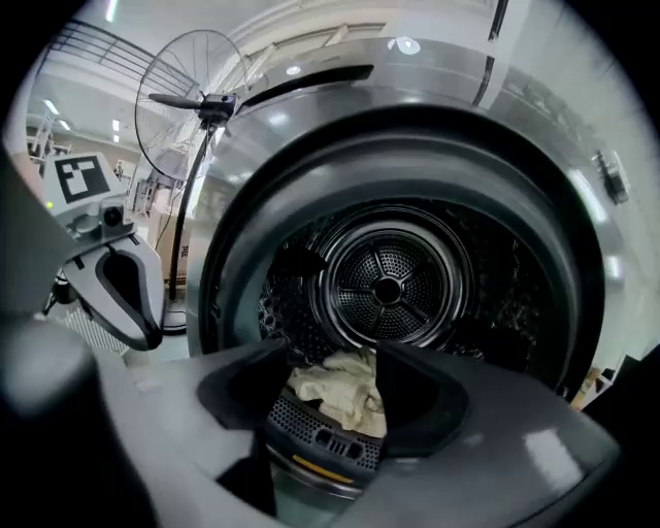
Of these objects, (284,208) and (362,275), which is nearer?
(284,208)

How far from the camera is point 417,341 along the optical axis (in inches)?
18.89

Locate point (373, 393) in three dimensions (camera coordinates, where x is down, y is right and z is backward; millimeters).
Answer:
(214, 75, -216)

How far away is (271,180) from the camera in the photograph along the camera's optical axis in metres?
0.106

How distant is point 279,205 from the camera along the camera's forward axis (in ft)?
0.359

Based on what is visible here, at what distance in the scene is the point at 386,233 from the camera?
20.80 inches

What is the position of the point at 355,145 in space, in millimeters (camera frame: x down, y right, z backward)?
(-82, 18, -90)

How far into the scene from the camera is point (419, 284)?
1.637 ft

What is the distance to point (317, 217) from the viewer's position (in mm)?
108

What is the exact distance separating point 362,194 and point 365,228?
1.533ft

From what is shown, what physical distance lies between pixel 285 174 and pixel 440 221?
1.730ft

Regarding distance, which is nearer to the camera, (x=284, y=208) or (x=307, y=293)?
(x=284, y=208)

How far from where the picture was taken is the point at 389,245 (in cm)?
53.1

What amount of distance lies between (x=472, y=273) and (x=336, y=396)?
0.526 metres

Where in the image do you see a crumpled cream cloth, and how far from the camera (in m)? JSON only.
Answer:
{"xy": [345, 388], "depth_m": 0.212}

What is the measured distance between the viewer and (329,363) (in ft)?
1.006

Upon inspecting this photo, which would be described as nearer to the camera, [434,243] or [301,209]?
[301,209]

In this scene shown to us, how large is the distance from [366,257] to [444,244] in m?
0.275
